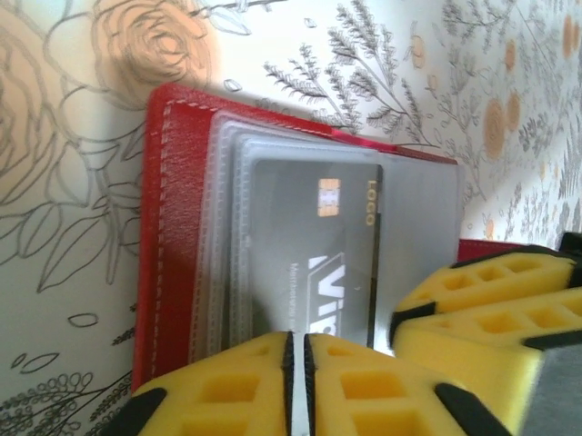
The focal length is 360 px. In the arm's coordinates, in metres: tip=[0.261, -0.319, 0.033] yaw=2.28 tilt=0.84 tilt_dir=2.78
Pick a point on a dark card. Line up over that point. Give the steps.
Dark card: pixel (314, 246)
Where the gripper would land: (258, 329)
Offset right in the picture ≈ 0.011 m
Offset up in the picture ≈ 0.025 m
Picture right, in the arm's axes = (cos(yaw), sin(yaw)) = (cos(2.28), sin(2.28)) = (-0.651, 0.759)
Picture up, in the arm's axes = (-sin(yaw), cos(yaw)) = (-0.759, -0.651)
Move = offset right × picture right + offset up × picture up = 0.011 × (-0.651, 0.759) + 0.025 × (-0.759, -0.651) = (-0.026, -0.008) m
New position = tip + move = (0.261, -0.319) + (-0.026, -0.008) = (0.235, -0.327) m
Distance to move = √((-0.026)² + (-0.008)²) = 0.027 m
Lined up to begin with (within 0.02 m)? 0.027 ≥ 0.02, so no
